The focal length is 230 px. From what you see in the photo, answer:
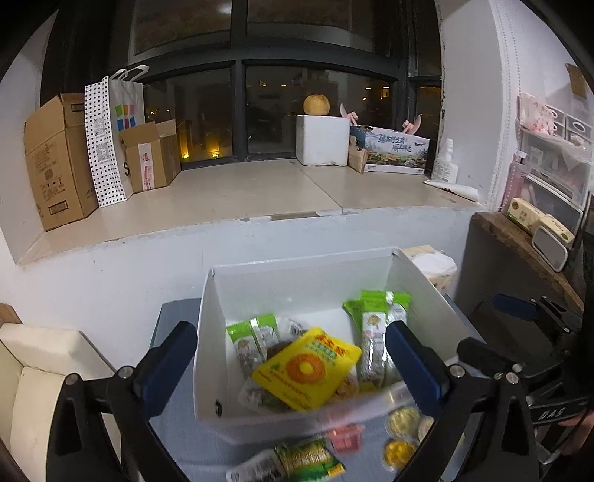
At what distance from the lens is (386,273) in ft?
1.185

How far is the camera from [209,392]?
18.5 centimetres

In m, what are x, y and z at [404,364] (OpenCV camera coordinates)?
(0.050, 0.048, 0.085)

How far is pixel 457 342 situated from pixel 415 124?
2.708ft

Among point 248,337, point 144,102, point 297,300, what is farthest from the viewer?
point 144,102

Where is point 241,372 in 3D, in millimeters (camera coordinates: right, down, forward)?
(-72, 162, 285)

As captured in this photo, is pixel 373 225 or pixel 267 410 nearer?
pixel 267 410

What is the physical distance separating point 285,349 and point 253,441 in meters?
0.129

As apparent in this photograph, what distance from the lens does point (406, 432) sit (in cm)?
19.6

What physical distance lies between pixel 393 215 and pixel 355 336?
0.929 feet

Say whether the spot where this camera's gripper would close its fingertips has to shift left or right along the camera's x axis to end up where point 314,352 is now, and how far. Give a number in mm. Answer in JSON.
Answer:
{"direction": "right", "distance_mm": 28}

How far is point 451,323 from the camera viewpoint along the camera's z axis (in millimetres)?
222

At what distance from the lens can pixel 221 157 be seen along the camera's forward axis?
822 mm

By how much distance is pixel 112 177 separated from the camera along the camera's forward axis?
48.4cm

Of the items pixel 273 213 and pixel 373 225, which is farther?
pixel 373 225

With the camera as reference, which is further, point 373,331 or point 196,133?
point 196,133

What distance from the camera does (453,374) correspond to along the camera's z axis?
0.202 feet

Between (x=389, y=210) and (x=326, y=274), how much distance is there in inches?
9.43

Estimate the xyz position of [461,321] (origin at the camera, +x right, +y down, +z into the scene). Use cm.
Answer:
(19.7, 7.6, 20.6)

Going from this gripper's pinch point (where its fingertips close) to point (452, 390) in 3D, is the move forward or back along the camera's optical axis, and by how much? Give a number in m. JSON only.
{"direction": "back", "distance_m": 0.075}

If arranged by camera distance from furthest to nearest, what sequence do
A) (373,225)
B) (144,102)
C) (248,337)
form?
(144,102), (373,225), (248,337)

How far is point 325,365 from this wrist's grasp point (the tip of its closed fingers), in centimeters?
16.9

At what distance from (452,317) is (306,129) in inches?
26.69

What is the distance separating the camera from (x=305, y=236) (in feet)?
1.455

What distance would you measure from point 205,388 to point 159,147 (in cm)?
64.7

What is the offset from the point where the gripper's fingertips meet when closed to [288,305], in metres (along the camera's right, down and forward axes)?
(-0.006, 0.042, 0.227)

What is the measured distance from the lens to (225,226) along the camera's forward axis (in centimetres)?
39.5
